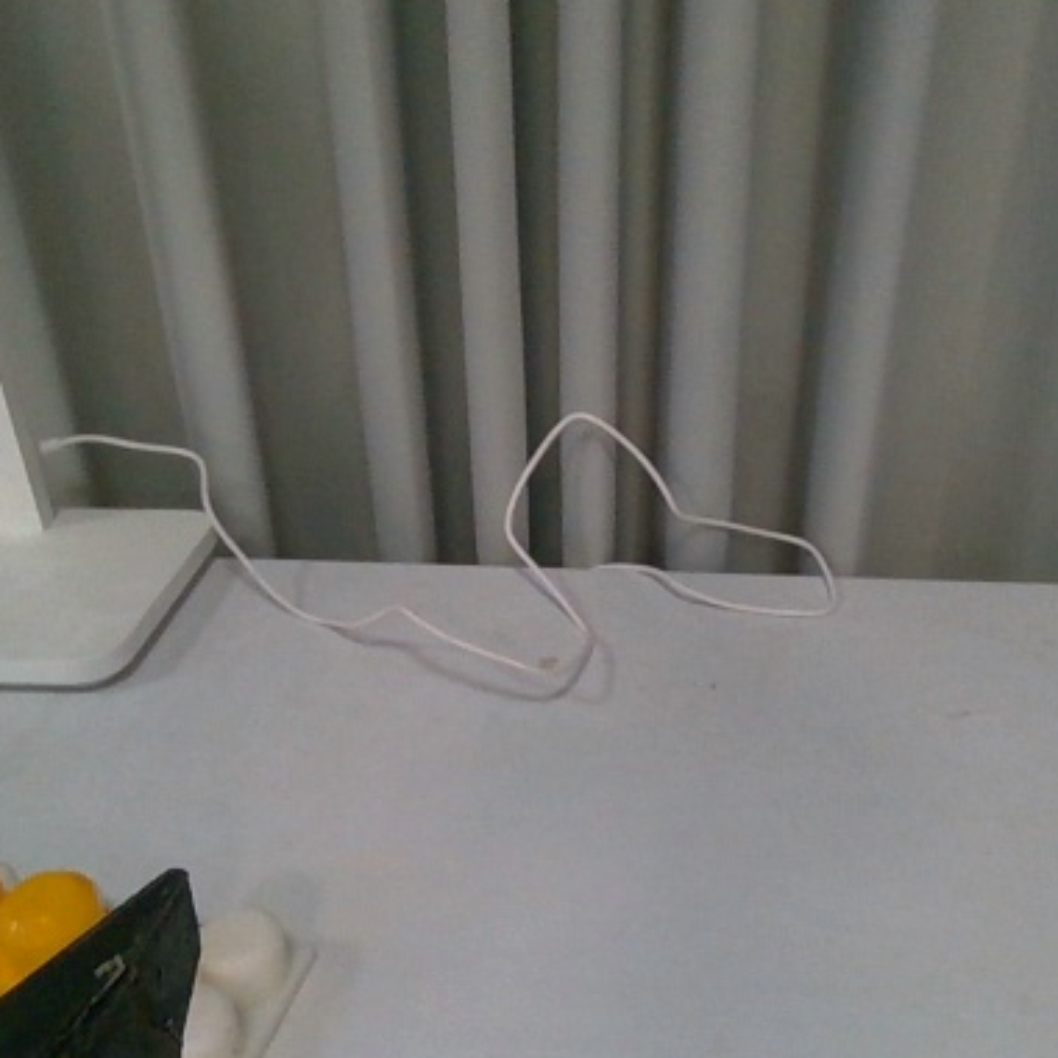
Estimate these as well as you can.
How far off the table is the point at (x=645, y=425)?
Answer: About 6.6 cm
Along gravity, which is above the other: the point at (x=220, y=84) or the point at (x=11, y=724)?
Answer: The point at (x=220, y=84)
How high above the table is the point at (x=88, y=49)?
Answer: About 24.2 cm
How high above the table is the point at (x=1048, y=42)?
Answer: About 23.9 cm
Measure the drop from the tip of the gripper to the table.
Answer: About 19.8 cm
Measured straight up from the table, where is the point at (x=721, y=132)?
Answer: About 20.7 cm
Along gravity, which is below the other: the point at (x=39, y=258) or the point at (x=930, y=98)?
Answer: The point at (x=39, y=258)
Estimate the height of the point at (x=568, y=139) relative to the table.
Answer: About 20.4 cm
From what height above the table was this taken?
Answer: About 27.0 cm
